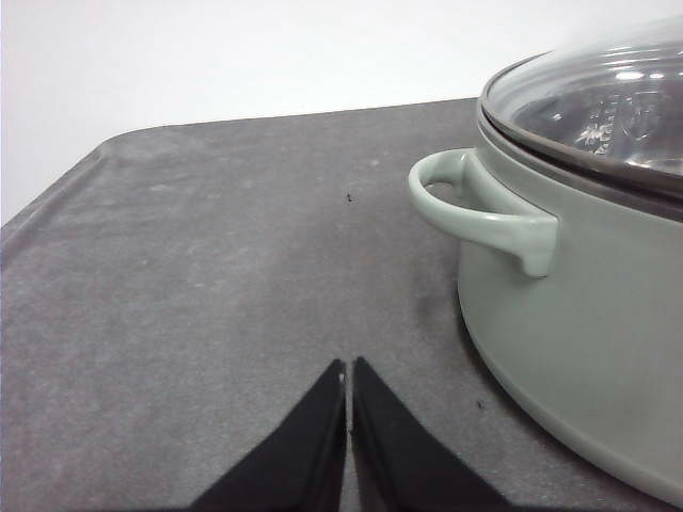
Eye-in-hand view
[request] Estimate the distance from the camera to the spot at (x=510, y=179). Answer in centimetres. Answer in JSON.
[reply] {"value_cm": 18.3}
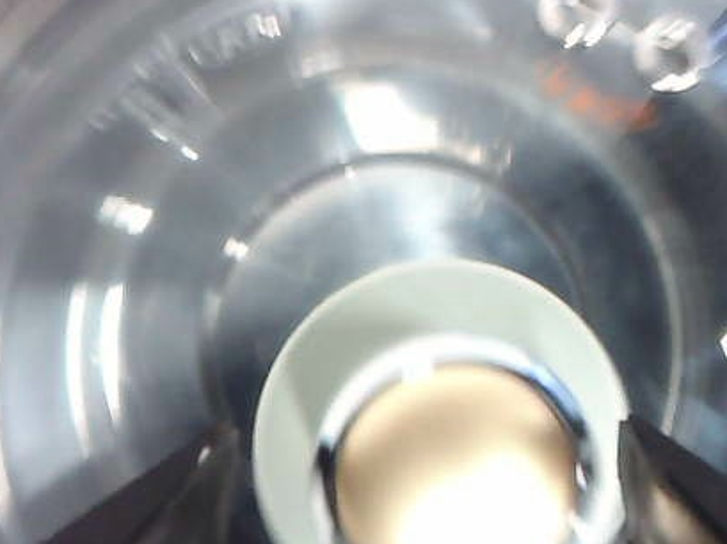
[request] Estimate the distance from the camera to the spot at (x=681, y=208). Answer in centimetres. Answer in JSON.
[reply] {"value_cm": 25.1}
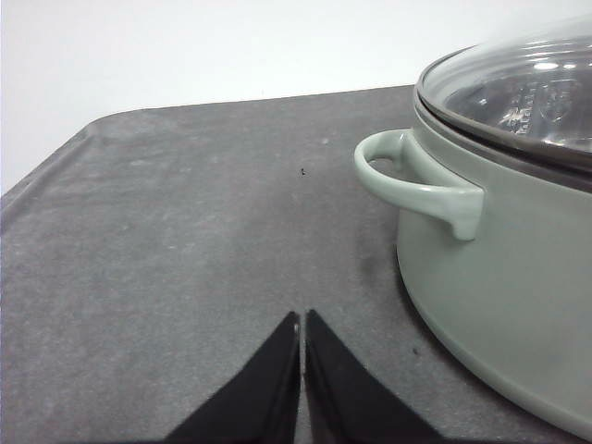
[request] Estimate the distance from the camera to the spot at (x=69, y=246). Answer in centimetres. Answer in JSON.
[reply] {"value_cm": 40.1}
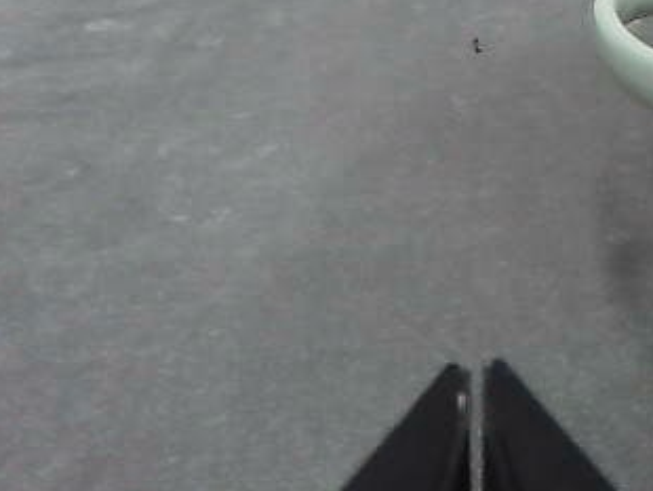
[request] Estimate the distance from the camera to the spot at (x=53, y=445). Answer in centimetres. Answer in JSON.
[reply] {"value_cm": 31.3}
